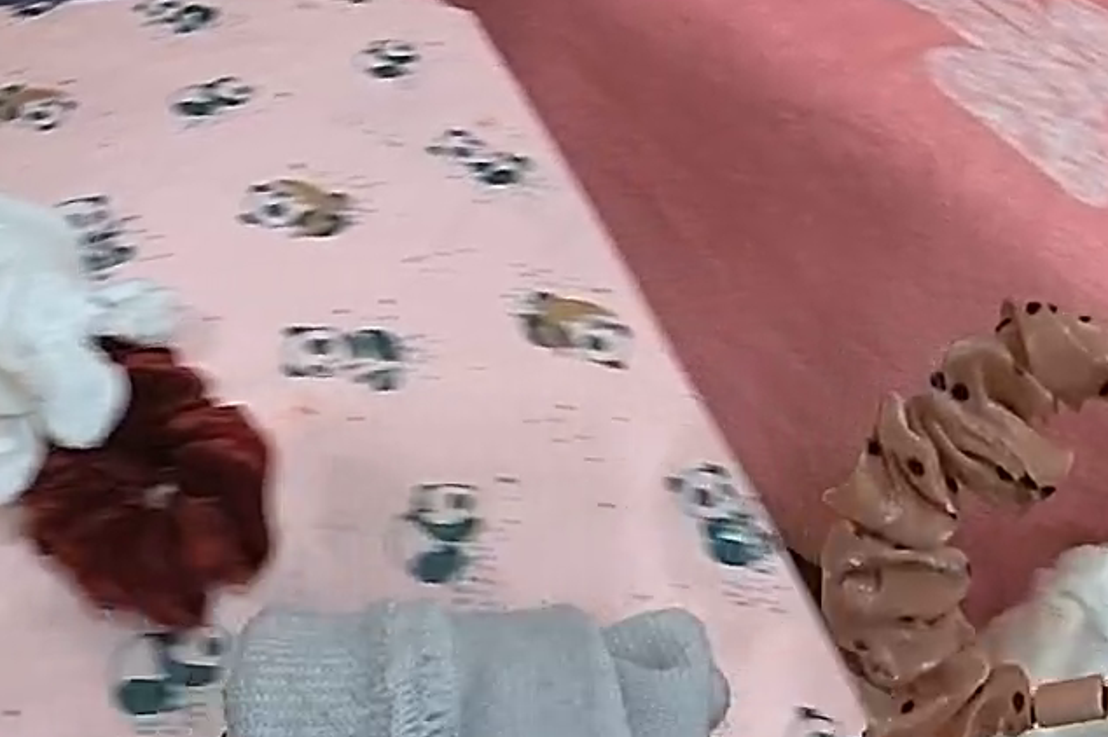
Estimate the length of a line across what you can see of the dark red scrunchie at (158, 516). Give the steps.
Real size: about 5.3 cm
Edges: (80, 451), (269, 550)
Apparent size = sqrt((269 - 80)^2 + (550 - 451)^2) = 213 px
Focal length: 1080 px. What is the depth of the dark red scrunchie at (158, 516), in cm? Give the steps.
Distance = focal length * real size / apparent size = 1080 * 5.3 / 213 = 26.9 cm
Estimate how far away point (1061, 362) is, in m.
0.117
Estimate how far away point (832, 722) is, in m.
0.271
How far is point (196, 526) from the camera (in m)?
0.247
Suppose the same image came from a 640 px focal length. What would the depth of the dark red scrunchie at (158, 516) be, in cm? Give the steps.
Distance = focal length * real size / apparent size = 640 * 5.3 / 213 = 15.9 cm
